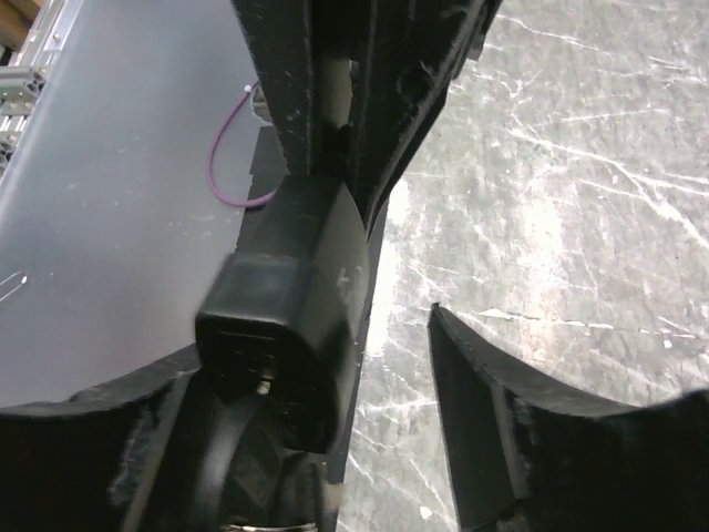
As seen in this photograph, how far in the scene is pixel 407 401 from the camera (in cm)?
38.7

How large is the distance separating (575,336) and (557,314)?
23 mm

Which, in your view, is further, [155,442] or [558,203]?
[558,203]

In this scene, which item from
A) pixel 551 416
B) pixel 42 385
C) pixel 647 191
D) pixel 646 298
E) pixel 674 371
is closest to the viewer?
pixel 551 416

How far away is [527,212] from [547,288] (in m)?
0.078

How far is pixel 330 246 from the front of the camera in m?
0.095

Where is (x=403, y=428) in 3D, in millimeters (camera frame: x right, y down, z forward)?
(36, 144, 380)

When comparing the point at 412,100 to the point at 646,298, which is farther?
the point at 646,298

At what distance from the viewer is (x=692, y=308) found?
363 mm

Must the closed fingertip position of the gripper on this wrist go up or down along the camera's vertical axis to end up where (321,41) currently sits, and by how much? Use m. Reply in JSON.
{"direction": "up", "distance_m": 0.070}

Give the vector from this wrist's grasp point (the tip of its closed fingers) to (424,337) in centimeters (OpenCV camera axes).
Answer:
(6.3, 5.0, 25.3)

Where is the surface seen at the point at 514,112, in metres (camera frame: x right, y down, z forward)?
(0.162, -0.160, 0.460)

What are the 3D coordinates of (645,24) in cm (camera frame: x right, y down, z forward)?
(30.3, -25.6, 46.1)

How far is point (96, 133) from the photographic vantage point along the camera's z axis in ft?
1.910

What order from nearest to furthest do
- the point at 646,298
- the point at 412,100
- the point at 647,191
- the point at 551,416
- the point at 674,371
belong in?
the point at 551,416 → the point at 412,100 → the point at 674,371 → the point at 646,298 → the point at 647,191

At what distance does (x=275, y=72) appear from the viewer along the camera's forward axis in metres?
0.105

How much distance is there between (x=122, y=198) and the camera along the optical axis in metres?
0.533

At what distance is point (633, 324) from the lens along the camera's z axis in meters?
0.368

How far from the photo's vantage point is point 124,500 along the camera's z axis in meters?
0.066

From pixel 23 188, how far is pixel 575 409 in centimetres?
71.7

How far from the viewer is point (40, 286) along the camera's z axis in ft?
1.692

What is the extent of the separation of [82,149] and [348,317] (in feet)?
2.066

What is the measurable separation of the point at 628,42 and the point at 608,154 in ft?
0.461

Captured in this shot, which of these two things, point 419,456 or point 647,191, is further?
point 647,191

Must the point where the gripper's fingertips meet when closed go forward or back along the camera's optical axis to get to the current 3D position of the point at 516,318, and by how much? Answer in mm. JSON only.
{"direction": "forward", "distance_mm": 241}

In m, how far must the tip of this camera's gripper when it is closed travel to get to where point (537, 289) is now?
0.295

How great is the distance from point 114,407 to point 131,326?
45.7 centimetres
